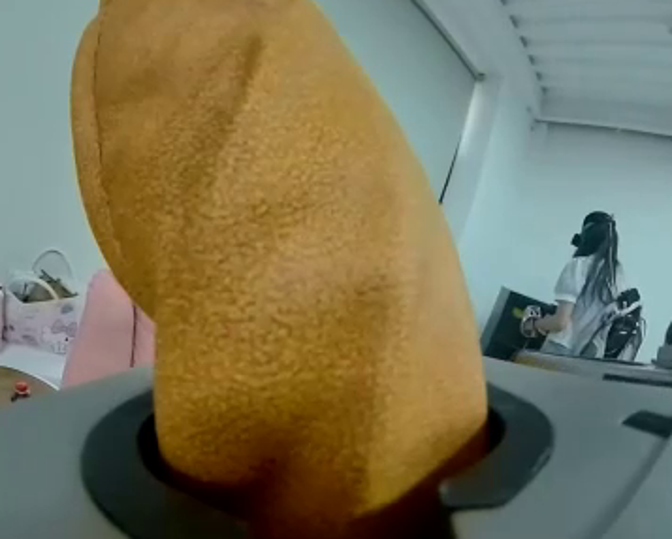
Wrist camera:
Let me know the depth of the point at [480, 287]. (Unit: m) 2.66 m
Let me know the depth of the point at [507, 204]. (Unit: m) 2.51 m
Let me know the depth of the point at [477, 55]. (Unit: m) 1.67 m
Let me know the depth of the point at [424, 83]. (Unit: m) 1.55 m
